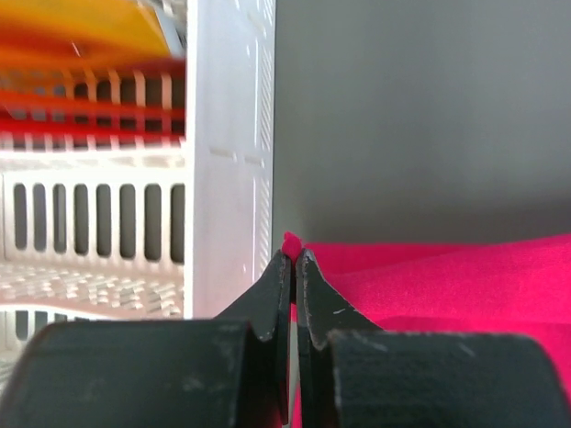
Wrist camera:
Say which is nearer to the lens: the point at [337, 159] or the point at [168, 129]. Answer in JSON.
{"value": "point at [337, 159]"}
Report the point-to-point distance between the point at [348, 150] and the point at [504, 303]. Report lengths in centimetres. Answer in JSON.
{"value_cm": 11.8}
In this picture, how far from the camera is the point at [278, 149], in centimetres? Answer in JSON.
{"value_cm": 23.5}
